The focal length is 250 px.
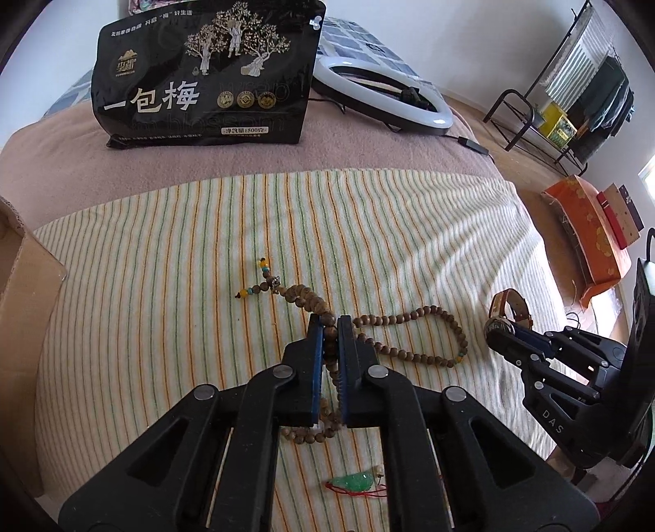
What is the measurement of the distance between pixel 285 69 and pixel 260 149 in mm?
86

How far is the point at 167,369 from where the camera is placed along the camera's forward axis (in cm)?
12.4

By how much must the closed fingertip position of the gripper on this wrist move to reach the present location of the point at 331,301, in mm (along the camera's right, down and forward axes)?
(3, -5, 42)

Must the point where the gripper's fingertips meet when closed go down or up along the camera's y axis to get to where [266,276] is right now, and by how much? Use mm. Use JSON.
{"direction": "up", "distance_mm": 22}

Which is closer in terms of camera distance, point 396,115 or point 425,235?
point 425,235

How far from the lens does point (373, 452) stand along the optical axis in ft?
0.43

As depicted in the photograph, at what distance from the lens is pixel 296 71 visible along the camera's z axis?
17.7cm

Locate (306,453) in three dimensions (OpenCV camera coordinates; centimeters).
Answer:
(-1.4, 12.1, 12.2)

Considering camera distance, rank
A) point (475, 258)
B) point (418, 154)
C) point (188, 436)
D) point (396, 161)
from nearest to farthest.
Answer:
point (188, 436) → point (475, 258) → point (396, 161) → point (418, 154)

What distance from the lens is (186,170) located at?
0.20 metres

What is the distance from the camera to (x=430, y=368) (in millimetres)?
166

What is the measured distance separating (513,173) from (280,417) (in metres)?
1.62

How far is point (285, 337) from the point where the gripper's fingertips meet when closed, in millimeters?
39

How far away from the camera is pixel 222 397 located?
0.07 metres

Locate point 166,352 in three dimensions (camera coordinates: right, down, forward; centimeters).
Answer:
(-10.2, 6.0, 12.8)

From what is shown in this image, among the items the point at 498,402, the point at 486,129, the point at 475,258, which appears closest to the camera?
the point at 498,402

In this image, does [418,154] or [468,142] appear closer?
[418,154]

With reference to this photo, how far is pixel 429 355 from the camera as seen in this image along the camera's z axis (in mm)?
171

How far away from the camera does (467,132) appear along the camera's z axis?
0.40 metres

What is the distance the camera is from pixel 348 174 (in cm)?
23.2

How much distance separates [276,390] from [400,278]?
14.6 cm

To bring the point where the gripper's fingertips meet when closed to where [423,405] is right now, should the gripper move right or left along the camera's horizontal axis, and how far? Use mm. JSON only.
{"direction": "right", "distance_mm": 29}

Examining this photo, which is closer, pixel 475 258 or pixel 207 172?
pixel 207 172

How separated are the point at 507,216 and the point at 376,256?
23.3 cm

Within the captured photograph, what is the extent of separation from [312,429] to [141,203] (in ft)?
0.70

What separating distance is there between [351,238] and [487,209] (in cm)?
19.6

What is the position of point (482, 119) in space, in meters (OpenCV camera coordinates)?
(1.146, -1.031, 1.415)
